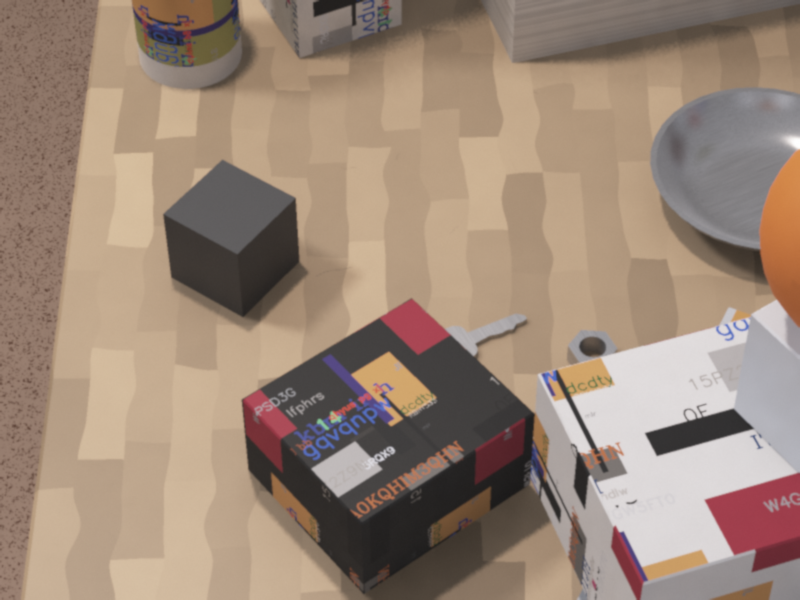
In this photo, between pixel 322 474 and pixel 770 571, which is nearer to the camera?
pixel 770 571

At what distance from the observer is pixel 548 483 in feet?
2.652

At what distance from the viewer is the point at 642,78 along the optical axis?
107.5 cm

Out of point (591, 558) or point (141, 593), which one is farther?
point (141, 593)

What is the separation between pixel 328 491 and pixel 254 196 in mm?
175

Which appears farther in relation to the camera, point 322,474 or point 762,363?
point 322,474

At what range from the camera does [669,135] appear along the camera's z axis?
102.2 centimetres

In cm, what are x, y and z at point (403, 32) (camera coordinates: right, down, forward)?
(0.2, -14.0, 109.9)

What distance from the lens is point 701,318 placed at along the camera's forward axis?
38.09 inches

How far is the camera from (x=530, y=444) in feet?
2.894

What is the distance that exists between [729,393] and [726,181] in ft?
0.862

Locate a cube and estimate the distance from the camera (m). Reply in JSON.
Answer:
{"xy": [232, 237], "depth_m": 0.944}

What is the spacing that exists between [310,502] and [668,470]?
17.6 centimetres

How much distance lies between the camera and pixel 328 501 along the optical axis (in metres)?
0.848

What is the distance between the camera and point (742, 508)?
2.436ft

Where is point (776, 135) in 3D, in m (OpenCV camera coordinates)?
(0.186, -0.081, 1.037)

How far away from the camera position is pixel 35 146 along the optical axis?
6.773 ft

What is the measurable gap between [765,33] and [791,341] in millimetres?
409
